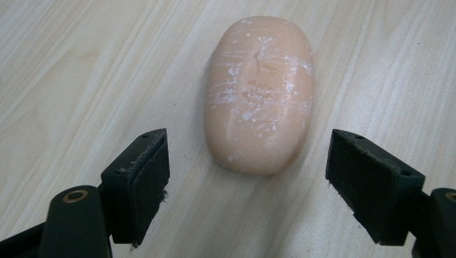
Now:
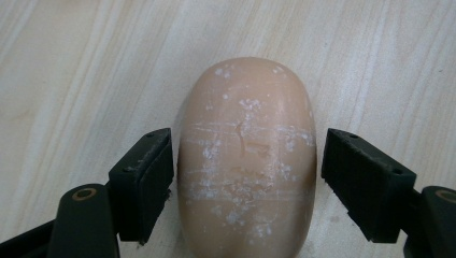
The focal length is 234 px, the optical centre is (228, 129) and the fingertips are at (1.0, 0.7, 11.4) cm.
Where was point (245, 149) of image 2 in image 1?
[260, 69]
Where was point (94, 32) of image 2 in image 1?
[150, 1]
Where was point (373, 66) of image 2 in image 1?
[363, 37]
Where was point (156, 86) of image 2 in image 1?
[193, 40]
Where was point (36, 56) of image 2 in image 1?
[105, 14]
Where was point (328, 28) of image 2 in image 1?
[329, 8]
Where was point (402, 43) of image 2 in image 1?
[387, 22]
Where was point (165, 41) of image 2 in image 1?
[202, 10]
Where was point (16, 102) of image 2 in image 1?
[86, 46]
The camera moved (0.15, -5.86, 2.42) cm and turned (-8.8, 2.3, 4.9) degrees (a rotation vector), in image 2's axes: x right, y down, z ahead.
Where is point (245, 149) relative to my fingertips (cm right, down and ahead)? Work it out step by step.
Match in image 1: (260, 69)
Lens distortion: small
Corrected for the turn = (260, 69) rotated by (8.8, -2.3, -4.9) degrees = (245, 27)
Disparity in y = 27 − 149 = -122 px
Pixels from centre = 27 − 129 = -102 px
Depth = (focal length × move down − pixels from centre × move ahead) / disparity = (234 × (-5.86) − (-102) × 2.42) / (-122) = (-1371.24 − (-246.84)) / (-122) = -1124.4 / (-122) = 9.2 cm
Right of the camera = (x − centre x) × depth / focal length = (245 − 228) × 9.2 / 234 = 0.7 cm
Down from the camera = (y − centre y) × depth / focal length = (149 − 129) × 9.2 / 234 = 0.8 cm
Offset = (right, down, depth) − fingertips = (0.7, 0.8, 9.2) − (1.0, 0.7, 11.4) = (-0.3, 0.1, -2.2) cm
Between the fingers? yes
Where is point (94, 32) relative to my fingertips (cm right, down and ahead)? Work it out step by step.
Match in image 1: (150, 1)
Lens distortion: small
Corrected for the turn = (150, 1) rotated by (8.8, -2.3, -4.9) degrees = (117, -44)
Disparity in y = -44 − 32 = -76 px
Pixels from centre = -44 − 129 = -173 px
Depth = (focal length × move down − pixels from centre × move ahead) / disparity = (234 × (-5.86) − (-173) × 2.42) / (-76) = (-1371.24 − (-418.66)) / (-76) = -952.58 / (-76) = 12.5 cm
Right of the camera = (x − centre x) × depth / focal length = (94 − 228) × 12.5 / 234 = -7.2 cm
Down from the camera = (y − centre y) × depth / focal length = (32 − 129) × 12.5 / 234 = -5.2 cm
Offset = (right, down, depth) − fingertips = (-7.2, -5.2, 12.5) − (1.0, 0.7, 11.4) = (-8.2, -5.9, 1.1) cm
Between the fingers? no
